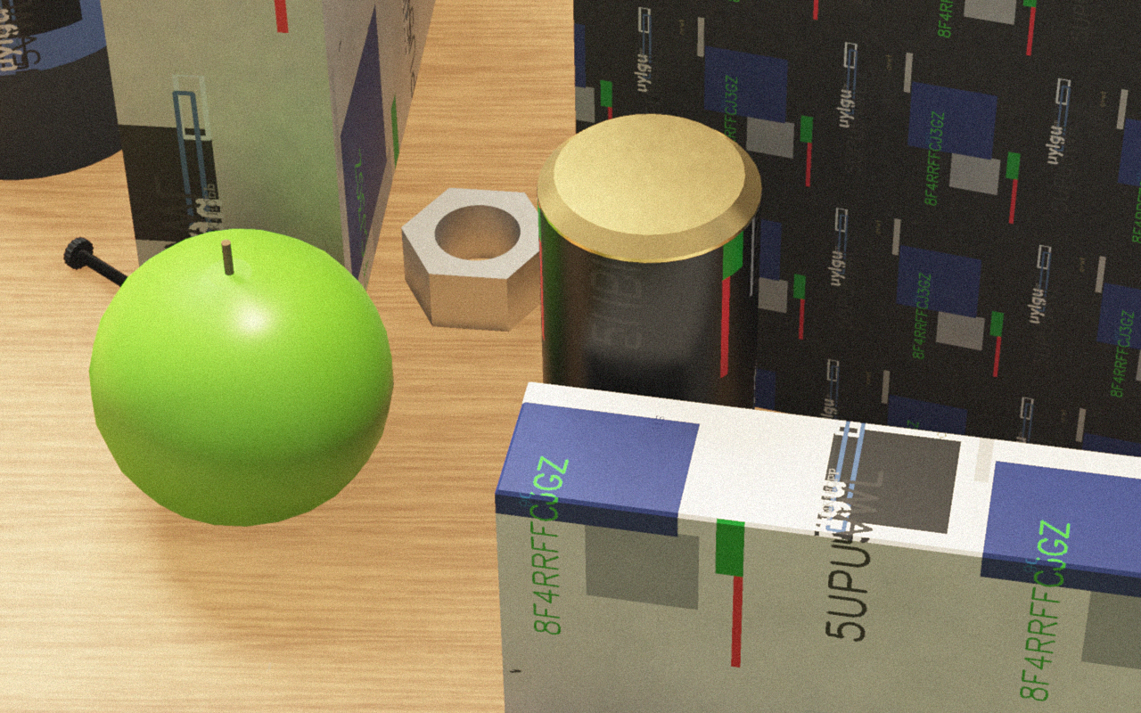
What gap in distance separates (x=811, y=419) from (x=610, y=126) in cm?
8.5

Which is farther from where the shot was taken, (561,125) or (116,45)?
(561,125)

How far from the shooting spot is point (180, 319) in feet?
2.581

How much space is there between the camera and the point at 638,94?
0.799m

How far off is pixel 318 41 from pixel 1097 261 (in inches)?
8.24

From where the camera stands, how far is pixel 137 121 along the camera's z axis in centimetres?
83.2

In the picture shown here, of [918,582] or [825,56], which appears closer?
[918,582]

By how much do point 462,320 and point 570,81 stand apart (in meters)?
0.120

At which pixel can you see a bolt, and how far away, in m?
[85, 257], 0.905 m

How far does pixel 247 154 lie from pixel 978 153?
199 millimetres

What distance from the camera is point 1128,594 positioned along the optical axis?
0.693 meters

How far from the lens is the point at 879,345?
0.831 meters

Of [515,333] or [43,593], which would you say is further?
[515,333]

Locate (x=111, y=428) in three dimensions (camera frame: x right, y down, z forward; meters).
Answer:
(-0.119, 0.019, 0.799)

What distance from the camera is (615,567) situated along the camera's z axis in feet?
2.361

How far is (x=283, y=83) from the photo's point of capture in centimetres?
81.8

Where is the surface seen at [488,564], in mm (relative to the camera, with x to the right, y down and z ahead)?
(-22, 55, 819)

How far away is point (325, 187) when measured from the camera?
0.840 m
